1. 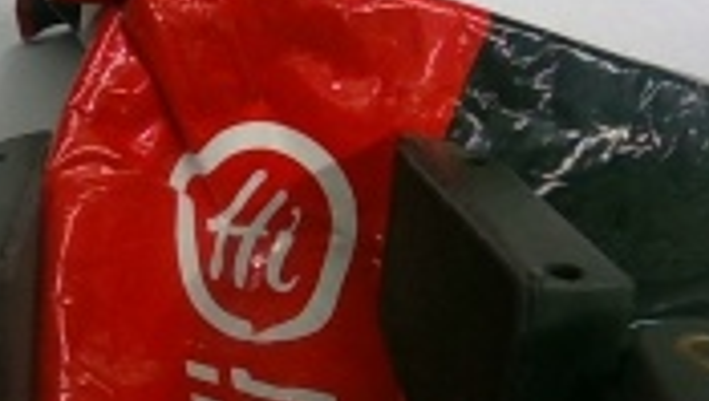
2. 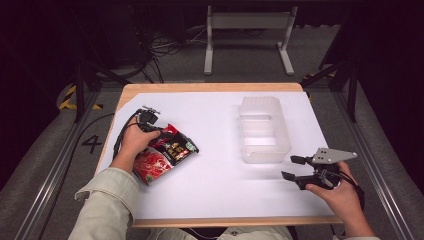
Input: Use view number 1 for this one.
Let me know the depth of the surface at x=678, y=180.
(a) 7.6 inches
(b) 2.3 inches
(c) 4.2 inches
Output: (c)
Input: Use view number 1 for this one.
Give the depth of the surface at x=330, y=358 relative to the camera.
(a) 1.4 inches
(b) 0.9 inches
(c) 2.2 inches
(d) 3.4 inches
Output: (d)
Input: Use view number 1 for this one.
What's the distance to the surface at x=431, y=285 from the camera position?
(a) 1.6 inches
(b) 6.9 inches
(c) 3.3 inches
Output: (c)
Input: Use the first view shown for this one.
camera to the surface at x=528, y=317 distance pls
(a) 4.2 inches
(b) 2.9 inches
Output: (b)
